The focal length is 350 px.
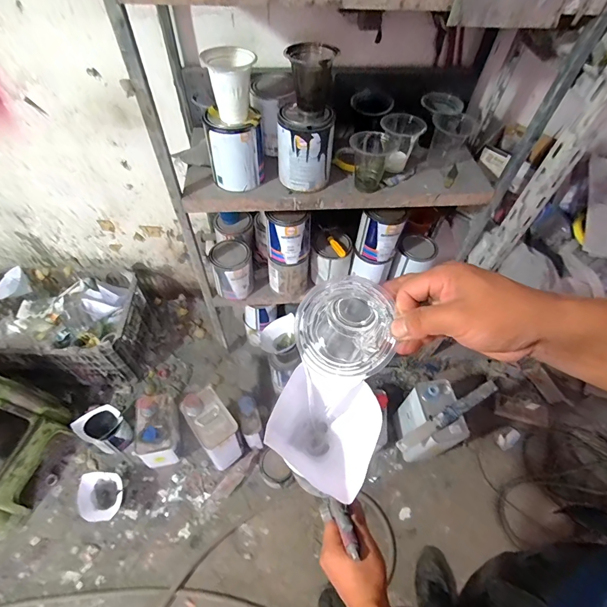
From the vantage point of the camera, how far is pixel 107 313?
125.3 centimetres

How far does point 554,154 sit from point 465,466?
100.8 cm

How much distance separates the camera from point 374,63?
82.9 centimetres

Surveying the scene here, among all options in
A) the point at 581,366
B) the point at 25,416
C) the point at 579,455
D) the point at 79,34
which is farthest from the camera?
the point at 579,455

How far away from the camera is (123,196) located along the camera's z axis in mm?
1103

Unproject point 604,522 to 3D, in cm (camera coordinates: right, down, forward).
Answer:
(95.4, 69.5, 111.5)

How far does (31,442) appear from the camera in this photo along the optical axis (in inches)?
41.21

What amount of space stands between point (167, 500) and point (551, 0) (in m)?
1.432

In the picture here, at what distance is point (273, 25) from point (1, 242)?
1.177 metres

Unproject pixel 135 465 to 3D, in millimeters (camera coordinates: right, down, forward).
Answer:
(-558, 536, 1166)

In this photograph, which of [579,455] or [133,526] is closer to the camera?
[133,526]

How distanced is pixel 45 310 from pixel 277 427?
125.2cm

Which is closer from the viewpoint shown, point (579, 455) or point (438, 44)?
point (438, 44)

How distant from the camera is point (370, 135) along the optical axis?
672 mm

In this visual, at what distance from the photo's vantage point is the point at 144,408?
1075mm

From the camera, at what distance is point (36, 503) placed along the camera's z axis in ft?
3.584

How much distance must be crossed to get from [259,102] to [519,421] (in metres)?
1.341

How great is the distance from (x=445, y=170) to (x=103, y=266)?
1240mm

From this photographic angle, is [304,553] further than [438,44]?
Yes

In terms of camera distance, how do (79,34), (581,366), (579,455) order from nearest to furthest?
1. (581,366)
2. (79,34)
3. (579,455)

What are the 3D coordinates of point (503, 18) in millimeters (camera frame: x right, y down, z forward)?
(277, -395, 487)

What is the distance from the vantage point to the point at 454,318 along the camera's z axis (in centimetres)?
25.5

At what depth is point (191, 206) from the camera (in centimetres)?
72.4
